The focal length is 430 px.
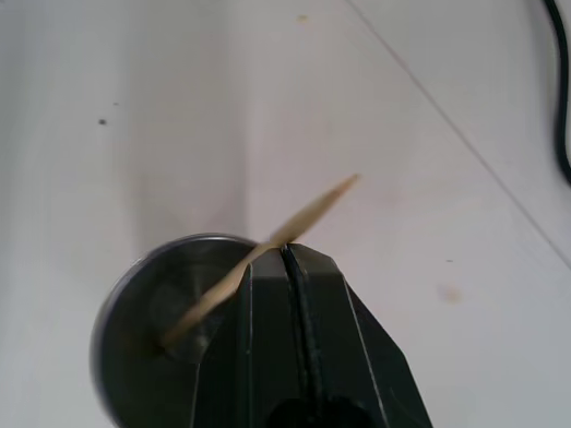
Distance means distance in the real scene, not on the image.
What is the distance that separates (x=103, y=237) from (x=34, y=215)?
0.03m

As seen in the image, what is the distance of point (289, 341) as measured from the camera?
0.209 feet

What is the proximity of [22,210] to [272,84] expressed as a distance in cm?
13.8

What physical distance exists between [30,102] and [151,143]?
59 millimetres

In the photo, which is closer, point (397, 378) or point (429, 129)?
point (397, 378)

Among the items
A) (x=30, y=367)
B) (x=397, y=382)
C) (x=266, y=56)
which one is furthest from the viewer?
(x=266, y=56)

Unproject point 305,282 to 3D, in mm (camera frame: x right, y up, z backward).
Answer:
(3, -12, -74)

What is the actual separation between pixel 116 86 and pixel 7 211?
0.08m

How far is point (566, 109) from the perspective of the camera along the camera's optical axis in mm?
266

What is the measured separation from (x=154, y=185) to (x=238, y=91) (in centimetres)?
6.6

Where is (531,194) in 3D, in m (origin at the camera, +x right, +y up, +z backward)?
(0.140, 0.011, -0.253)

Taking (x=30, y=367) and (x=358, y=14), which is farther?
(x=358, y=14)

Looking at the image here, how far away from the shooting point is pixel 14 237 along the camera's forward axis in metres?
0.19

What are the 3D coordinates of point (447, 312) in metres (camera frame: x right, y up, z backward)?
(0.082, -0.050, -0.223)

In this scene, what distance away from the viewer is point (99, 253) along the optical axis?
198 mm

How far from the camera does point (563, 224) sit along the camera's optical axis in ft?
0.83

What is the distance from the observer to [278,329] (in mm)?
66

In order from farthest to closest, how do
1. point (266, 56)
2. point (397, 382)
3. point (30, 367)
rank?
point (266, 56), point (30, 367), point (397, 382)

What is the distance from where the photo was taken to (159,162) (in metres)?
0.21

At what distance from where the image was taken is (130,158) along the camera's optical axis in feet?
0.68

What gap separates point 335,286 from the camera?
0.07 meters

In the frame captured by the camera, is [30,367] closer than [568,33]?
Yes

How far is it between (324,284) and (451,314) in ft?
0.57
